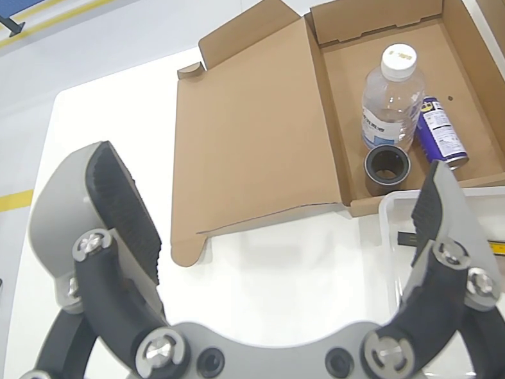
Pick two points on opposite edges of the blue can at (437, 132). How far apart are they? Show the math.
True size ≈ 4.4 cm
Endpoints: (419, 143), (452, 125)
Apparent size = √((452 - 419)² + (143 - 125)²) = 38 px
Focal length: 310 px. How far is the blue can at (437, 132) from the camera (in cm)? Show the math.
Depth = focal length × true size / apparent size = 310 × 4.4 / 38 = 35.9 cm
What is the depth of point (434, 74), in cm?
45.3
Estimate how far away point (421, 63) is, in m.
0.47
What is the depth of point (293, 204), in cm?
38.1
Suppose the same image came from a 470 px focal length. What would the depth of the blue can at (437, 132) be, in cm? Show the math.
Depth = focal length × true size / apparent size = 470 × 4.4 / 38 = 54.4 cm
